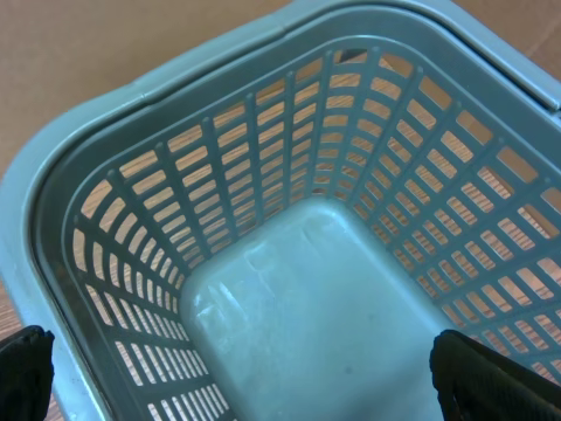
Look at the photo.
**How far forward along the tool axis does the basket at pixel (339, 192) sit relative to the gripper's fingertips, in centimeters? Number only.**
34.1

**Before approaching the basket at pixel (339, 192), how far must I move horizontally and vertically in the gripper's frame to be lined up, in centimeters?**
10.1 right, then 9.6 down

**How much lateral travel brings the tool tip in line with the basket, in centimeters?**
10.1 right

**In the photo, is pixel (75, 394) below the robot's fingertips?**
yes

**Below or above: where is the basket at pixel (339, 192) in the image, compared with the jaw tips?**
above

